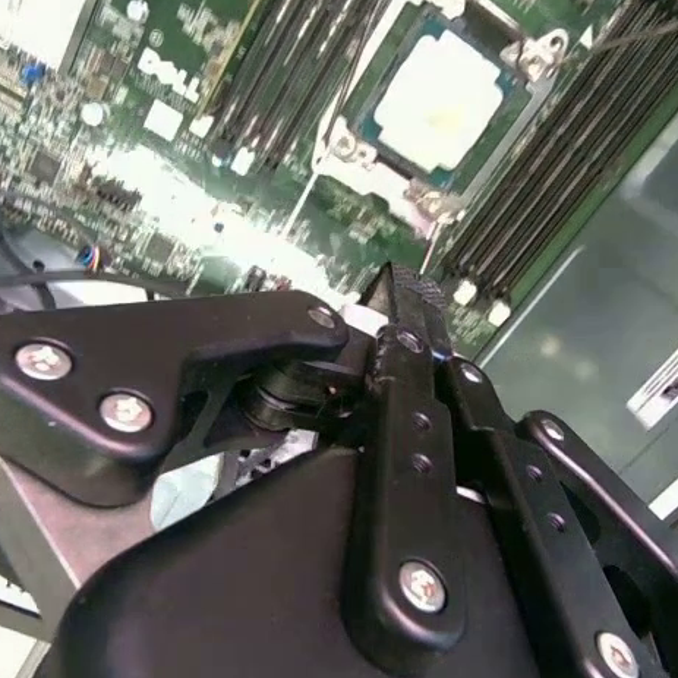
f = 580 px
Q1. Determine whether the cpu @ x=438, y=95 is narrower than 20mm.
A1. No

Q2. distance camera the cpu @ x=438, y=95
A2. About 9.5in.

